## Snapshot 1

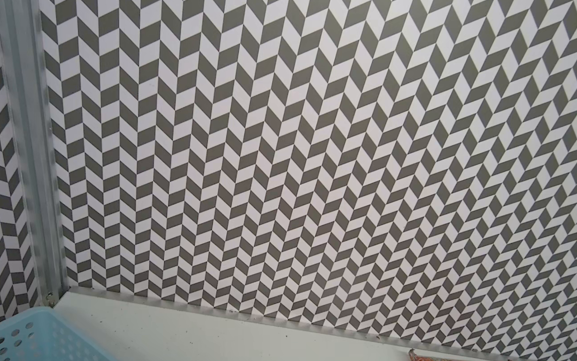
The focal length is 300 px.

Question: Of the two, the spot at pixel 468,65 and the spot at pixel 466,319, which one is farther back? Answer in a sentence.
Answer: Of the spot at pixel 468,65 and the spot at pixel 466,319, the one sitting further away is the spot at pixel 466,319.

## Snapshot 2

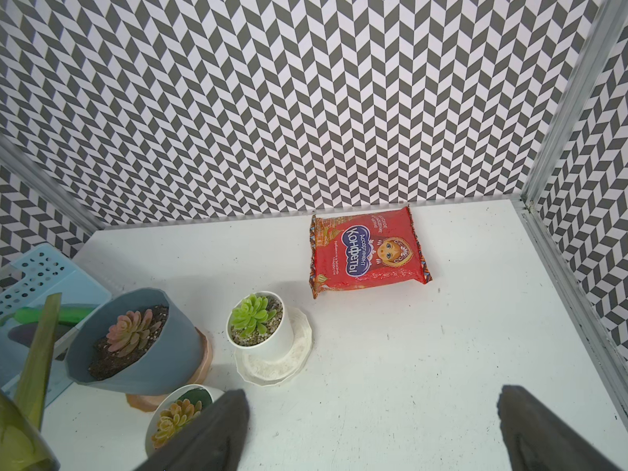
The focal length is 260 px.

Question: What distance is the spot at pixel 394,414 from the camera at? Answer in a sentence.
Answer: The camera depth at the spot at pixel 394,414 is 375 millimetres.

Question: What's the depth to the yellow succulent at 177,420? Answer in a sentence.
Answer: The depth of the yellow succulent at 177,420 is 379 millimetres.

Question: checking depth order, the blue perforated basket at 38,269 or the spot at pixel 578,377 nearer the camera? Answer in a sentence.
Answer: Of the blue perforated basket at 38,269 and the spot at pixel 578,377, the lower depth value goes to the spot at pixel 578,377.

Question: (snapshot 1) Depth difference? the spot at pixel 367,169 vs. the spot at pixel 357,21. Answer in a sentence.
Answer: With the spot at pixel 357,21 set to zero depth, the spot at pixel 367,169 sits at 70 millimetres.

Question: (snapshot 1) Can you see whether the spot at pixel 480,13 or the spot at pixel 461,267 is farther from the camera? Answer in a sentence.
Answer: Of the spot at pixel 480,13 and the spot at pixel 461,267, the more remote from the camera is the spot at pixel 461,267.

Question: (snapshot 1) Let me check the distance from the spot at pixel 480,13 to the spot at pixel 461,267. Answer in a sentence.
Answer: The actual distance between the spot at pixel 480,13 and the spot at pixel 461,267 is close to 371 millimetres.

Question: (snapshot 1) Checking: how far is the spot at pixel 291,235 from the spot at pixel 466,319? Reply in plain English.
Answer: Straight-line distance, the spot at pixel 291,235 to the spot at pixel 466,319: 399 millimetres.

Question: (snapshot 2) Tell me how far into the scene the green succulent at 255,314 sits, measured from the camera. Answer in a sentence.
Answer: Relative to the camera, the green succulent at 255,314 sits at a depth of 421 millimetres.

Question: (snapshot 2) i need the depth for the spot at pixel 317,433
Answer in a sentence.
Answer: The estimated depth of the spot at pixel 317,433 from the camera is 384 millimetres.

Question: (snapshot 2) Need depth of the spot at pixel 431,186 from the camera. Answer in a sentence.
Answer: The z-distance from the camera to the spot at pixel 431,186 is 613 millimetres.

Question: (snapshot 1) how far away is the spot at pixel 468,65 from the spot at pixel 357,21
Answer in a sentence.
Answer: The estimated distance from the spot at pixel 468,65 to the spot at pixel 357,21 is 160 millimetres.

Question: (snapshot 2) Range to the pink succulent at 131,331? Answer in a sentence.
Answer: In camera coordinates, the pink succulent at 131,331 has a depth of 433 millimetres.

